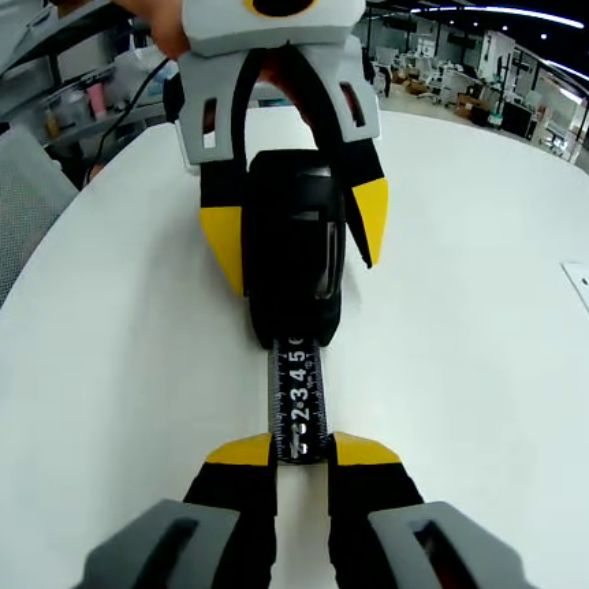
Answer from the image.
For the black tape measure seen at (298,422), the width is 0.9in.
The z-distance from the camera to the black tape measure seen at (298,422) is 4.6in.
